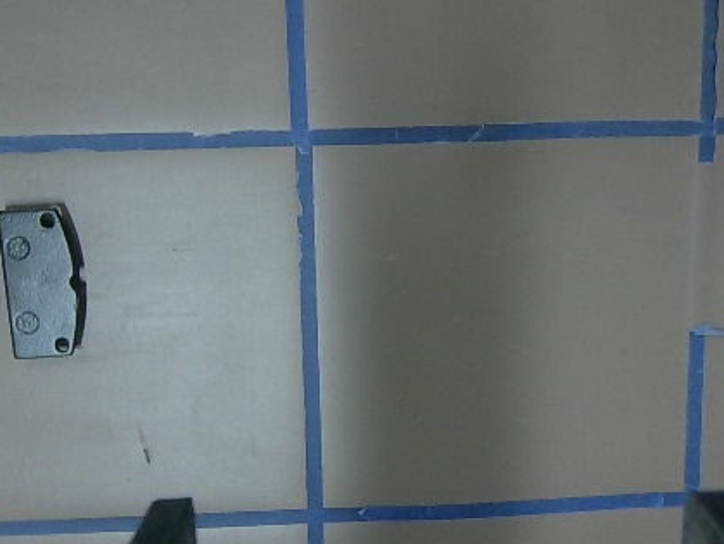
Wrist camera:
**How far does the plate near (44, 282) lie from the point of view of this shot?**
Roughly 472 mm

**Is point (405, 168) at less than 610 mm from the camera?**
Yes

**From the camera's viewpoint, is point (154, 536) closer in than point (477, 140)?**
Yes

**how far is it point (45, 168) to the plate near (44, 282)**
Roughly 67 mm

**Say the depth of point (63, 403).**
Roughly 499 mm

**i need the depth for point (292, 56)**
Roughly 460 mm

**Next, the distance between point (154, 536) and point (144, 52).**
Roughly 377 mm

